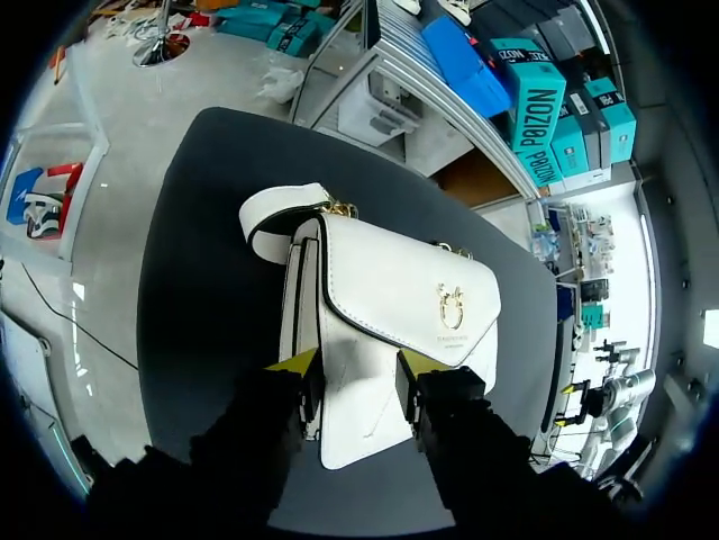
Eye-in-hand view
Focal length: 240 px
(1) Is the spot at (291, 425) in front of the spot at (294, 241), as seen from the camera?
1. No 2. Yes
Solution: 2
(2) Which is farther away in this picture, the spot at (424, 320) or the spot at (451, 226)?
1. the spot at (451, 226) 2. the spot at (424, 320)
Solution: 1
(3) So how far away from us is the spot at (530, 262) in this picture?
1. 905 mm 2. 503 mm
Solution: 2
